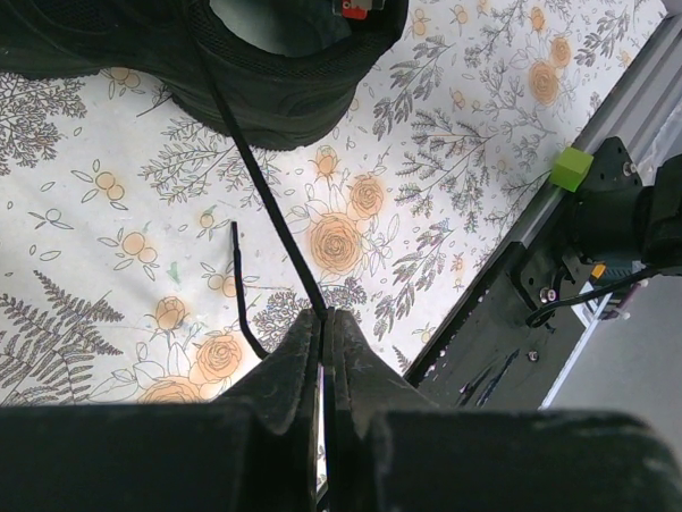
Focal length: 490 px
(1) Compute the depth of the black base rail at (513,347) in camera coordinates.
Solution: Around 0.414 m
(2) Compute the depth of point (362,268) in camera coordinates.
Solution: Around 0.344 m
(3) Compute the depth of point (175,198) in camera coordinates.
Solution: Around 0.281 m
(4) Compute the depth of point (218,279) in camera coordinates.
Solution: Around 0.293 m
